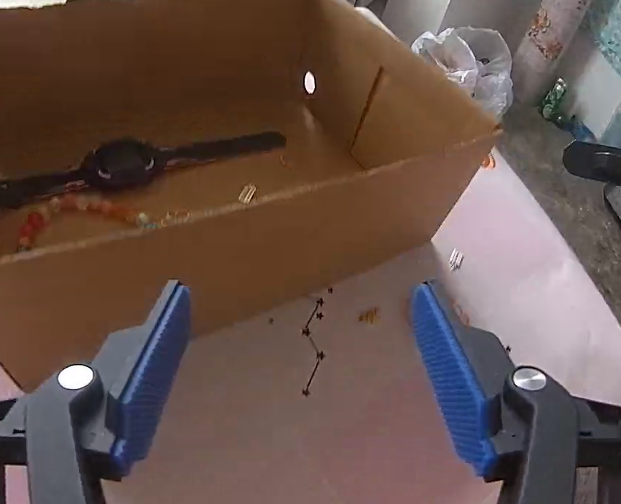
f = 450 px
Input: Find the depth of the open brown cardboard box at pixel <119, 280>.
[a] 72.2 centimetres
[b] 34.0 centimetres
[c] 153.4 centimetres
[d] 16.0 centimetres
Output: d
Input: Compute the depth of pixel <172, 46> in camera coordinates.
[a] 31.2 centimetres
[b] 44.1 centimetres
Output: a
Input: Between pixel <223, 268> and pixel <490, 362>, what's closest to the camera?
[a] pixel <223, 268>
[b] pixel <490, 362>
Output: b
Input: please estimate depth for the black wristwatch at pixel <119, 164>
[a] 54.9 centimetres
[b] 28.1 centimetres
[c] 14.4 centimetres
Output: b
Input: What's the camera depth reading for pixel <303, 481>?
[a] 21.1 centimetres
[b] 61.1 centimetres
[c] 42.9 centimetres
[d] 30.1 centimetres
Output: a
Input: Which is nearest the camera out of pixel <533, 321> and pixel <592, 131>?
[a] pixel <592, 131>
[b] pixel <533, 321>
Output: b
Input: How much distance separates the camera from pixel <264, 140>?
[a] 22.7 centimetres
[b] 54.5 centimetres
[c] 35.2 centimetres
[d] 14.7 centimetres
Output: c
